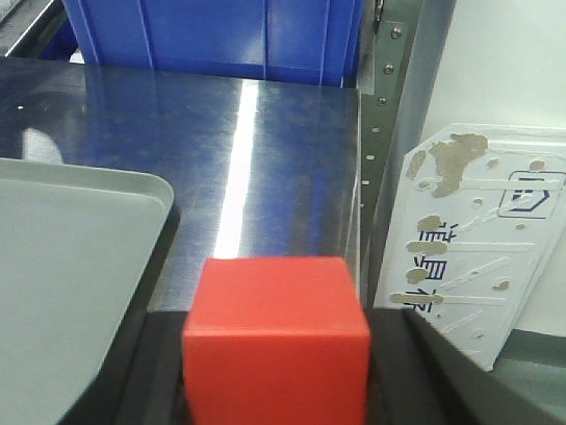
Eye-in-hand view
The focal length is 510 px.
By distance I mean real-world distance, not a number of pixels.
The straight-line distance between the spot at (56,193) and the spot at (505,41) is 62.7 centimetres.
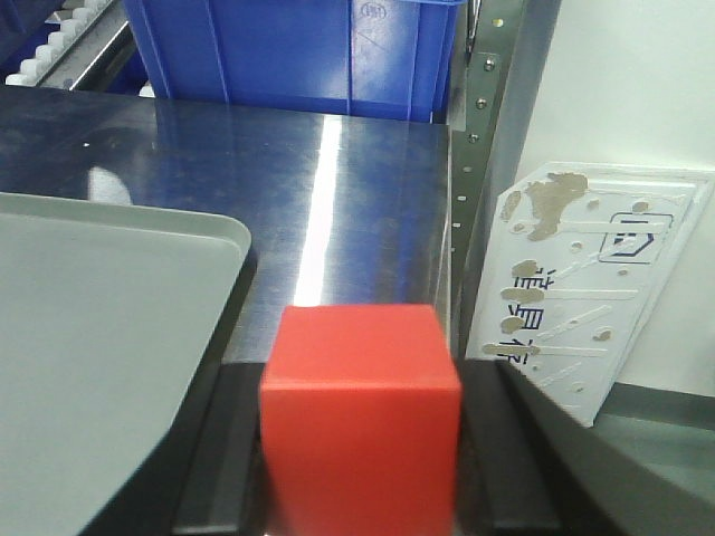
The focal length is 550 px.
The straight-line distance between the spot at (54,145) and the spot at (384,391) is 53.5 centimetres.
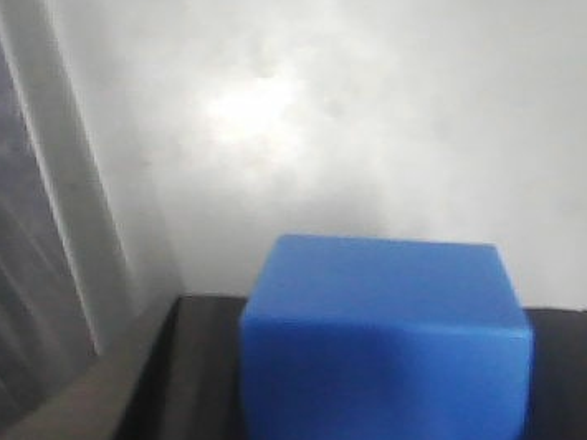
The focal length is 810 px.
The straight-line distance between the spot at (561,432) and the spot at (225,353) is 4.0 centimetres.
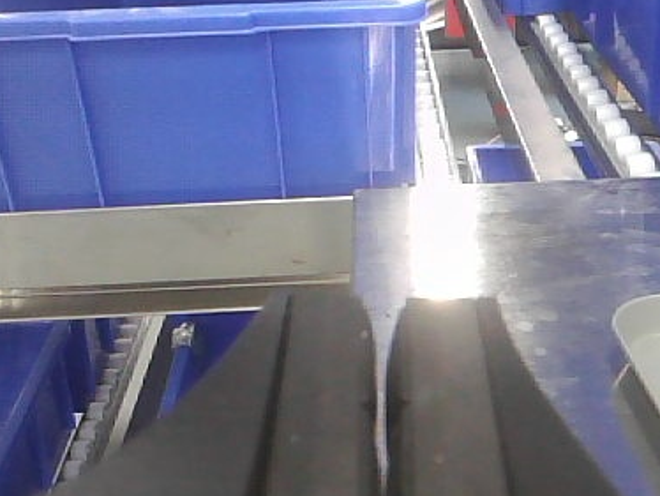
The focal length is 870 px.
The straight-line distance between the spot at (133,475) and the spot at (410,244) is 46.4 centimetres.
